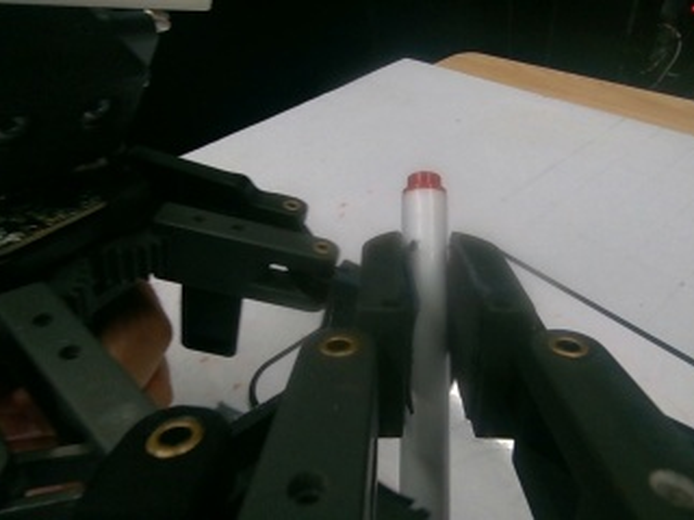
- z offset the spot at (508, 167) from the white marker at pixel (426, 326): 24.7 centimetres.
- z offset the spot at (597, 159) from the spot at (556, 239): 5.5 centimetres.
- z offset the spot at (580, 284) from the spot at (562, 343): 17.6 centimetres.
